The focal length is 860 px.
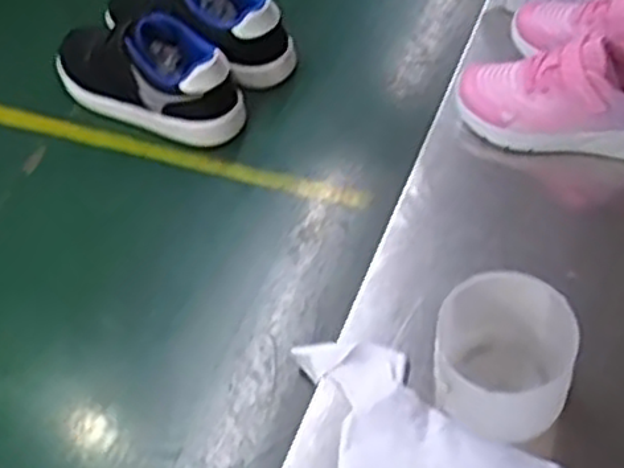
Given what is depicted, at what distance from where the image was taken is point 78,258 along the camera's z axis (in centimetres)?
77.8

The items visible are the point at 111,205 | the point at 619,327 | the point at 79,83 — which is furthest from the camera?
the point at 79,83

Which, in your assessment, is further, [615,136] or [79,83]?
[79,83]

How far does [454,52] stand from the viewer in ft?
2.88

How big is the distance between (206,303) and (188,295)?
18mm

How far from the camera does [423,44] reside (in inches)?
35.44

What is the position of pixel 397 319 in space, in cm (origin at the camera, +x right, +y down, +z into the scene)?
(6.6, 6.6, 66.6)

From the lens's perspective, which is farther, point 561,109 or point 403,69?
point 403,69

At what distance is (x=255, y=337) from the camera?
71.0 centimetres

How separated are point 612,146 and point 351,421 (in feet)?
1.08

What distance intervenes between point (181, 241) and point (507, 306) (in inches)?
12.17

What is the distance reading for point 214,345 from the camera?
712mm

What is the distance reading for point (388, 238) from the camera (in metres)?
0.73

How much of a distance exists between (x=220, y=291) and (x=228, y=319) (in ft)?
0.10

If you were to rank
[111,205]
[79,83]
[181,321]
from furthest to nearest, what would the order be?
[79,83] → [111,205] → [181,321]

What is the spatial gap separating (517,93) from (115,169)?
38.5cm

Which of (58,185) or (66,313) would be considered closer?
(66,313)

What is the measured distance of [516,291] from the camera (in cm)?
57.9

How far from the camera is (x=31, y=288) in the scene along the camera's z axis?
0.77 meters

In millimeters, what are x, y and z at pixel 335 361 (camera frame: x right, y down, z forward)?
(18, 96, 649)

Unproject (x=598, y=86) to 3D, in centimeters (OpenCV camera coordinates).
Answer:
(23.2, -12.0, 68.9)

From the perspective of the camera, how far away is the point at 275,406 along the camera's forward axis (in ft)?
2.19

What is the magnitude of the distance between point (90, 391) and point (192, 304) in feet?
0.35
